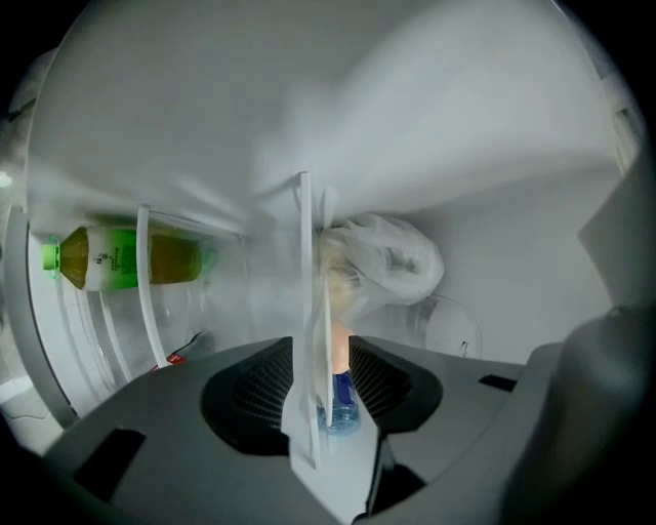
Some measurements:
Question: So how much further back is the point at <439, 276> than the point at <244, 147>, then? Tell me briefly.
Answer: Estimated 10.6 cm.

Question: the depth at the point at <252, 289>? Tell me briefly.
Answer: It's 38.4 cm away.

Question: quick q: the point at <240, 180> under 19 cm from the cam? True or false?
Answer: true

